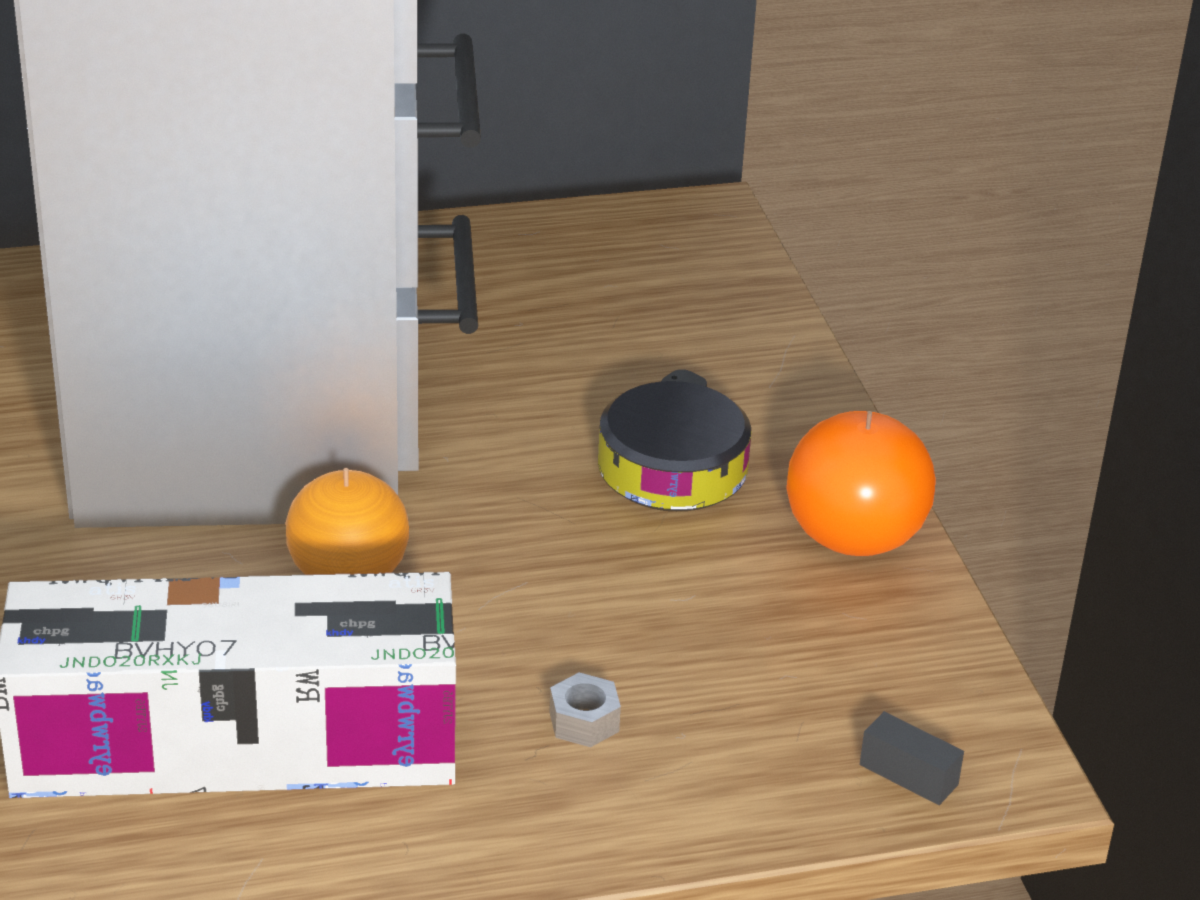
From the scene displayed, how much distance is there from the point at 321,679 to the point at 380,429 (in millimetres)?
210

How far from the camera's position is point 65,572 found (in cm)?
133.0

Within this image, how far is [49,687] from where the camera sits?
1.15m

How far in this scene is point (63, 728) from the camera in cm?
116.8

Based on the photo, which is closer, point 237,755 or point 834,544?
point 237,755

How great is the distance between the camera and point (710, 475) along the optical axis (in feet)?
4.52

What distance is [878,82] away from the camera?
340.3 centimetres

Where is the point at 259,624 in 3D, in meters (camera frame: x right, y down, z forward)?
(-0.160, 0.082, 1.183)

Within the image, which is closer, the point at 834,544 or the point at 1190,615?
the point at 834,544

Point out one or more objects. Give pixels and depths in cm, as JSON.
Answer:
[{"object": "can", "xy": [674, 446], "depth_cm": 138.3}, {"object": "nut", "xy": [584, 698], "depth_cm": 125.5}]

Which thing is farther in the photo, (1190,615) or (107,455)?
(1190,615)

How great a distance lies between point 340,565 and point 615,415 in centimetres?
19.8

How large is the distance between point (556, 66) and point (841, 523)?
1.528 ft

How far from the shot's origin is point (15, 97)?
1.58 m

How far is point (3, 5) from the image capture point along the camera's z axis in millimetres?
1539

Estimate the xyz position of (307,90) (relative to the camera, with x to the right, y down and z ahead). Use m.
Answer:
(-0.142, -0.174, 1.216)

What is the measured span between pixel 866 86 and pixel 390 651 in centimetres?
234.3

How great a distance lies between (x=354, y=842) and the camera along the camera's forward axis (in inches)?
46.36
